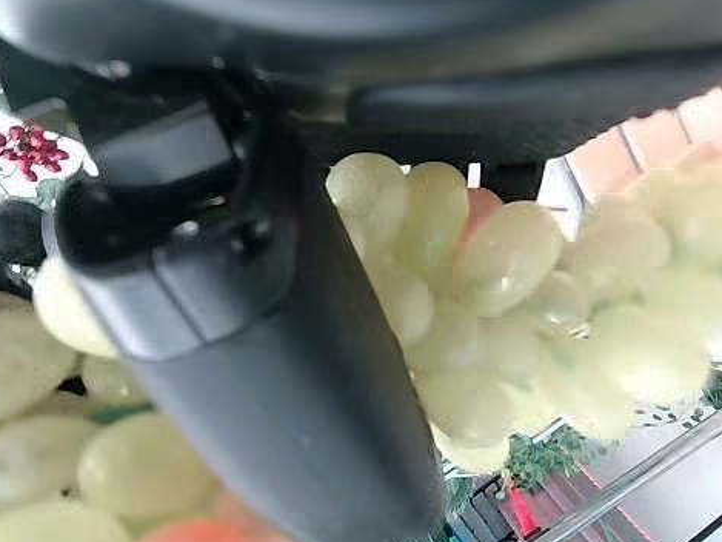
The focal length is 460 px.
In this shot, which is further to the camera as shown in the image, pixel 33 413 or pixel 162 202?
pixel 33 413

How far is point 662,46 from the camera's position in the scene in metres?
0.050

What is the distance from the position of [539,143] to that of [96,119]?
6.3cm

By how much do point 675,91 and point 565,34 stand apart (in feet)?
0.064

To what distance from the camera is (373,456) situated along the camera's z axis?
6.4 cm

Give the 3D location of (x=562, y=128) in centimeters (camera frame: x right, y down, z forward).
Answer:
(2.9, -2.0, 6.7)

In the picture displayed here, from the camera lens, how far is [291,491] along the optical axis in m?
0.061

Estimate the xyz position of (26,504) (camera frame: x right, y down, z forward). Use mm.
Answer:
(-51, 35, 70)

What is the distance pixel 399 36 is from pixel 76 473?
0.077 metres

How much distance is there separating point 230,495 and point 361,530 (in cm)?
2.2

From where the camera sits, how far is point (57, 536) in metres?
0.069

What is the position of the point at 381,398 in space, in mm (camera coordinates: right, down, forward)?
(3, 18, 65)

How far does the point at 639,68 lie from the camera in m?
0.052

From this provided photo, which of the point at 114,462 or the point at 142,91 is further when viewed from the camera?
the point at 114,462

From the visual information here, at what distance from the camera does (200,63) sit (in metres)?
0.051

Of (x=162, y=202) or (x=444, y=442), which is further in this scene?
(x=444, y=442)

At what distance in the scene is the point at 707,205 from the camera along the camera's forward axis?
0.304 feet

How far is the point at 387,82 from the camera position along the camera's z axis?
0.175ft

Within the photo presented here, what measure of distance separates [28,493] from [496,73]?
88mm

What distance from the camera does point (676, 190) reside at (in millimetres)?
100
